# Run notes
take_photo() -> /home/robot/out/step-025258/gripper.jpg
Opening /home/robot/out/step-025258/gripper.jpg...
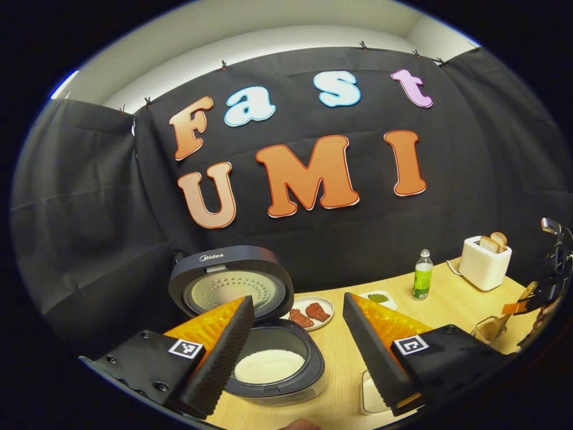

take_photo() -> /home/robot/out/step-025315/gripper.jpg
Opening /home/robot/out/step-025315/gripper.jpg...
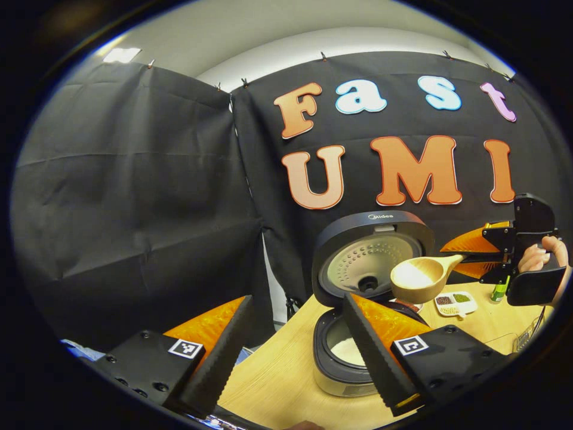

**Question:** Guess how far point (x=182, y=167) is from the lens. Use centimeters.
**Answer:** Roughly 64.7 centimetres.

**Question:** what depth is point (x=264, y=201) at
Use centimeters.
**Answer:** Roughly 102.2 centimetres.

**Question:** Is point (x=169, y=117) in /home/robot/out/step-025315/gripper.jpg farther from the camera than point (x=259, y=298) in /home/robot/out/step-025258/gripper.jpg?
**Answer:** Yes.

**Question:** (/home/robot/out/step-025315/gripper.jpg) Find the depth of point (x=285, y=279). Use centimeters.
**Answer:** Roughly 110.4 centimetres.

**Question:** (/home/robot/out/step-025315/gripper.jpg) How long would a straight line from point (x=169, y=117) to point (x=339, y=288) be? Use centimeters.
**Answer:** Roughly 90.3 centimetres.

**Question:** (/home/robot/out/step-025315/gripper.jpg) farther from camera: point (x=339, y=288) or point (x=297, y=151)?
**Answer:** Point (x=297, y=151).

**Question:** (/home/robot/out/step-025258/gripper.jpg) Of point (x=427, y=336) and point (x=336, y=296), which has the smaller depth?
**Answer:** Point (x=427, y=336).

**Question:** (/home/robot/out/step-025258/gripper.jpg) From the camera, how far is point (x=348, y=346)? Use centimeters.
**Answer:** Roughly 40.1 centimetres.

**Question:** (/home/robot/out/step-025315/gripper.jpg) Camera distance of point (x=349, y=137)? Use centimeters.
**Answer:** Roughly 71.3 centimetres.

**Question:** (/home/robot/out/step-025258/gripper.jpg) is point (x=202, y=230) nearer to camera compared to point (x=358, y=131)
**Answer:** No.

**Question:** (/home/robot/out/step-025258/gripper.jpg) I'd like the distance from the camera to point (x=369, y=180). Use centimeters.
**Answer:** Roughly 65.4 centimetres.

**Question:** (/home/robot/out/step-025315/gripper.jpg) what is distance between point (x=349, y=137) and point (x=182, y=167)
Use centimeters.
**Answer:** Roughly 69.2 centimetres.

